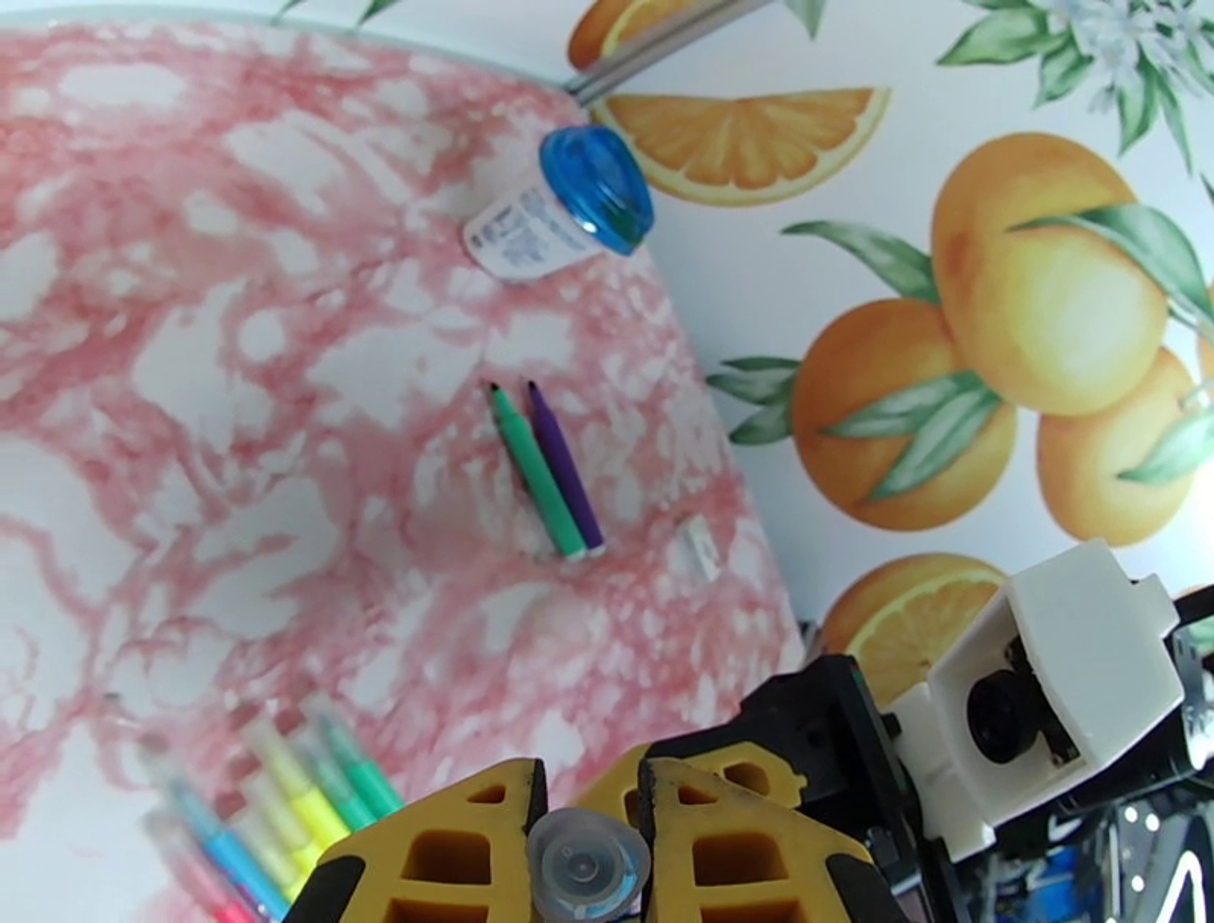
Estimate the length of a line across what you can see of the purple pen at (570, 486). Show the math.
Real size: about 11.7 cm
Edges: (528, 384), (596, 549)
Apparent size = sqrt((596 - 528)^2 + (549 - 384)^2) = 178 px
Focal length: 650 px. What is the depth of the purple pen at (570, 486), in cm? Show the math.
Distance = focal length * real size / apparent size = 650 * 11.7 / 178 = 42.7 cm
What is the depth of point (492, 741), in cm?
32.2
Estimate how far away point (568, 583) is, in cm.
41.0
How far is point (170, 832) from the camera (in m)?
0.17
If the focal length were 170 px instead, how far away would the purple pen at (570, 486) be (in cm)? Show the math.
Distance = focal length * real size / apparent size = 170 * 11.7 / 178 = 11.2 cm
